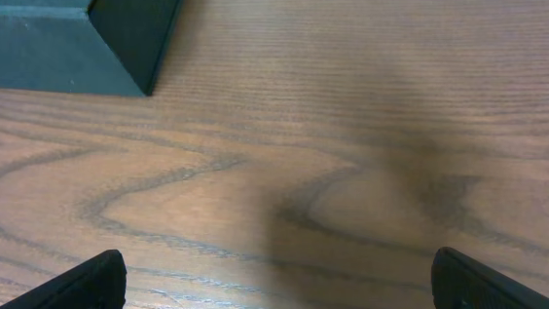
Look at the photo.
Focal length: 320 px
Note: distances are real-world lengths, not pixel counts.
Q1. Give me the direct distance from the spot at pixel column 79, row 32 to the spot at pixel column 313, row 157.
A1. around 165 millimeters

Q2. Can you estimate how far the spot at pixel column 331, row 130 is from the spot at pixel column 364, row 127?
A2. around 24 millimeters

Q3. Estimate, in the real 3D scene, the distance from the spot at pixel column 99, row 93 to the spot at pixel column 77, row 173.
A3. around 66 millimeters

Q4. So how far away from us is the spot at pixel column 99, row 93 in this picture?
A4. around 248 millimeters

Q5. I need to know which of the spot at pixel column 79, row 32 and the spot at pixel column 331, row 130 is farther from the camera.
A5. the spot at pixel column 331, row 130

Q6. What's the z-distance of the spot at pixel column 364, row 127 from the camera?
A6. around 226 millimeters

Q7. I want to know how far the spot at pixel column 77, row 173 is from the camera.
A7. around 227 millimeters

